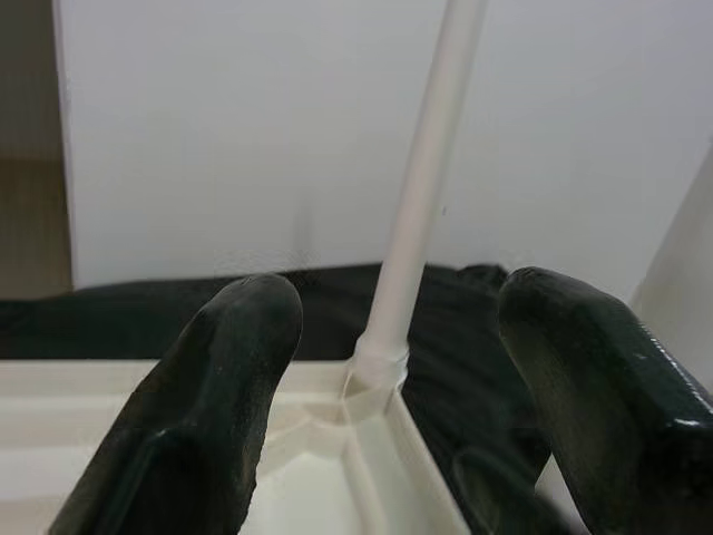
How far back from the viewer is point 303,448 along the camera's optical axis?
321mm

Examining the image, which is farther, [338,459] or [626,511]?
[338,459]

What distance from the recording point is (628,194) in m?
0.83

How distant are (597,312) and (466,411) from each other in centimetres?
37.3

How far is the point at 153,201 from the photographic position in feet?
1.45

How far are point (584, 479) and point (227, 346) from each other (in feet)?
0.19

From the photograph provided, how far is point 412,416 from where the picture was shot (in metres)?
0.40

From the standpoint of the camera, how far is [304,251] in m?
0.55

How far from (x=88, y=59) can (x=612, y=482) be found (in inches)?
18.60

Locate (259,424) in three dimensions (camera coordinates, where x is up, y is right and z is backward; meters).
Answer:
(-0.026, -0.016, -0.075)

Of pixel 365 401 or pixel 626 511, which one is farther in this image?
pixel 365 401

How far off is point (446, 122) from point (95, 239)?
34.3 cm

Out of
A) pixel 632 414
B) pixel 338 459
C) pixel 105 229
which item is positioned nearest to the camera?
pixel 632 414

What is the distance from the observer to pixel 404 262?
34.2 cm

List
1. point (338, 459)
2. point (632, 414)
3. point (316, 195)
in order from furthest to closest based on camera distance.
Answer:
point (316, 195) > point (338, 459) > point (632, 414)

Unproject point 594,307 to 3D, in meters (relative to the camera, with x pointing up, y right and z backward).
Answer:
(-0.006, 0.038, -0.072)

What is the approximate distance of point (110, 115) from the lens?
0.41 meters

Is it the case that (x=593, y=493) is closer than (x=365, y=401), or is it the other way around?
(x=593, y=493)

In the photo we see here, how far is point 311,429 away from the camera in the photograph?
33.3 centimetres

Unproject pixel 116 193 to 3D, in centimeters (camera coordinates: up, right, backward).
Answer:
(7.1, -22.3, -42.5)

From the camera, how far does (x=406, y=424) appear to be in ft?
1.12

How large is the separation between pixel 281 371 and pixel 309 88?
45.9 cm
